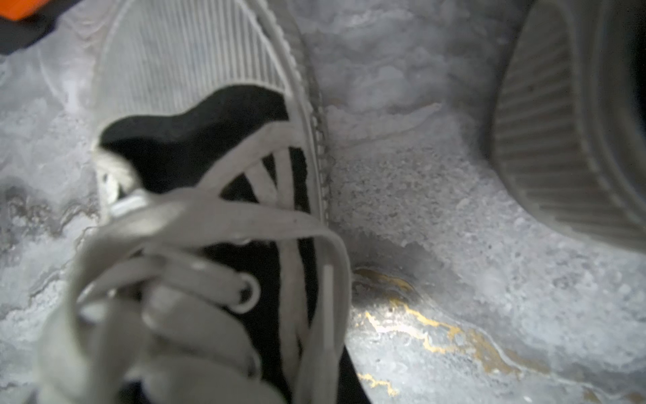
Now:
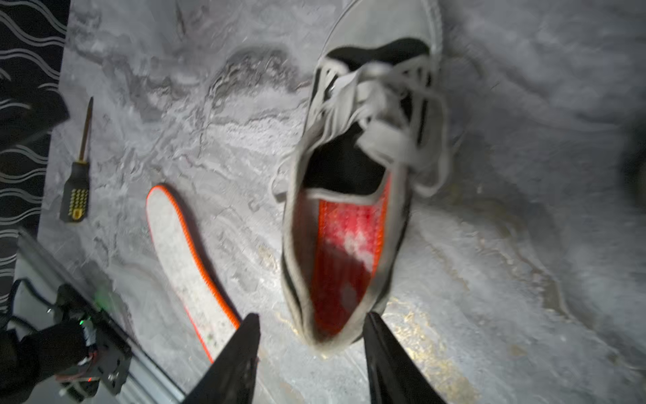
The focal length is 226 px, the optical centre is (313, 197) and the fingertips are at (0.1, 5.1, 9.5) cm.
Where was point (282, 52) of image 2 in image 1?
[17, 187]
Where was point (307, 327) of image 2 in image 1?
out of view
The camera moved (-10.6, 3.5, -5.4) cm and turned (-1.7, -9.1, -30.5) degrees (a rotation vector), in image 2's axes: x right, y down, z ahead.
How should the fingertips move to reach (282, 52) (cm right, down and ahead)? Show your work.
In image 1: (17, 187)
Lens distortion: small
Without the rotation = (17, 187) rotated by (1.7, 9.1, 30.5) degrees = (133, 64)
Parallax in x = 133 - 282 = -149 px
Pixels from centre = 133 - 313 = -180 px
Depth = (focal length · move right - pixels from centre · move ahead) / parallax = (226 · (-10.6) - (-180) · (-5.4)) / (-149) = (-2395.6 - 972) / (-149) = -3367.6 / (-149) = 22.6 cm
Right of the camera ≈ -3.0 cm
Down from the camera ≈ -13.6 cm
Offset = (right, down, depth) - fingertips = (-3.0, -13.6, 22.6) - (0.1, 5.1, 9.5) = (-3.1, -18.7, 13.1) cm
If I closed now, would that point be between the fingertips? no
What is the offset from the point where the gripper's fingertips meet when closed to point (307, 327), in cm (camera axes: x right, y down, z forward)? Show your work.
In image 1: out of view, so can't triangulate
Estimated depth ≈ 13.1 cm
Right of the camera ≈ -0.3 cm
Down from the camera ≈ 7.0 cm
Offset = (right, down, depth) - fingertips = (-0.3, 7.0, 13.1) - (0.1, 5.1, 9.5) = (-0.4, 1.9, 3.6) cm
If I closed now, would that point be between the fingertips? no
